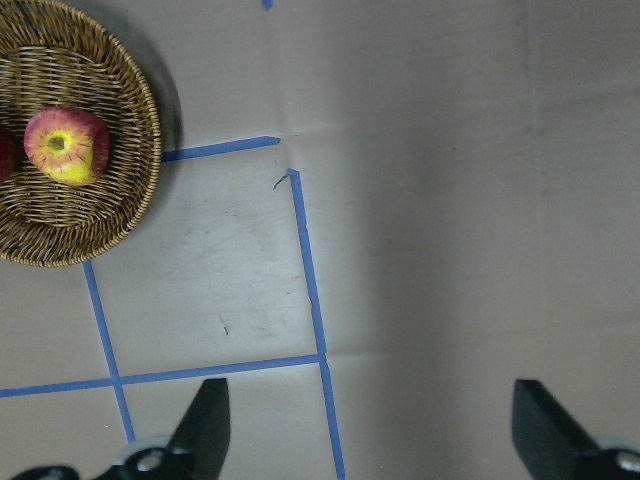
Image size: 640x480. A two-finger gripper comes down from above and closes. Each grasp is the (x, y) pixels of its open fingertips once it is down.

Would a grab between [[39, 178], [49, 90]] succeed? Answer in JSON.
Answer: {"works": true}

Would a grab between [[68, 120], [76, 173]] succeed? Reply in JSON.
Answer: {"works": false, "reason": "too_narrow"}

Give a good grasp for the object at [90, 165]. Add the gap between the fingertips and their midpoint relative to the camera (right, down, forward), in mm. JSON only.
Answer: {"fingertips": [[66, 97], [78, 194]], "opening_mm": 90, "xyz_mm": [-242, -88, 440]}

